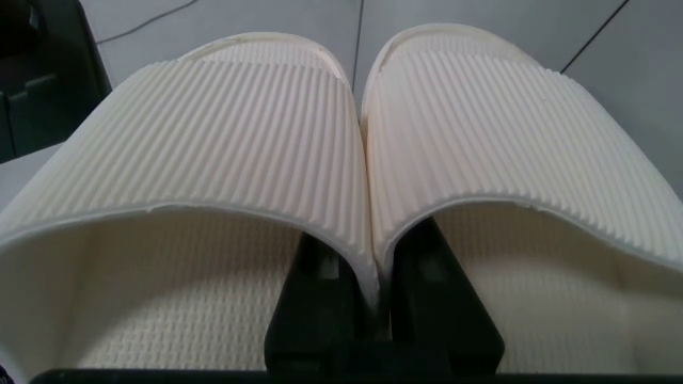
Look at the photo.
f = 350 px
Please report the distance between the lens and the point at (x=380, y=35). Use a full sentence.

The depth of the point at (x=380, y=35) is 19.9 inches.

